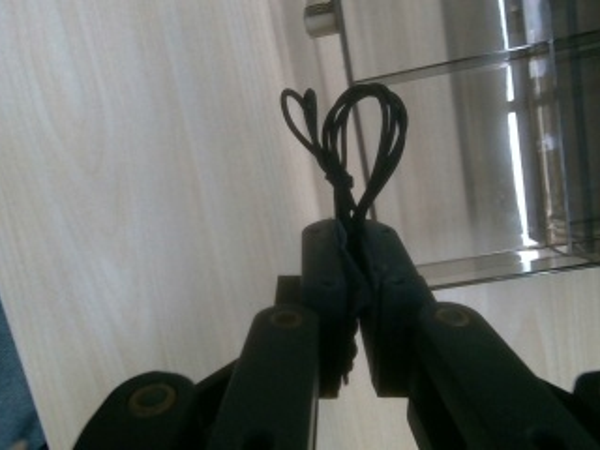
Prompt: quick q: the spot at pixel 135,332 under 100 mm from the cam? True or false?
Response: False.

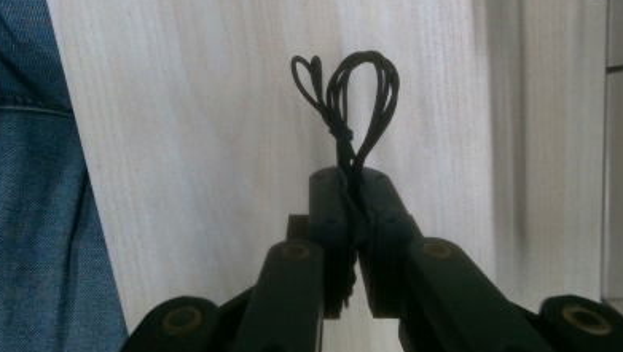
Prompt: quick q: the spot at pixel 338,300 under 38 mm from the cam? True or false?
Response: False.

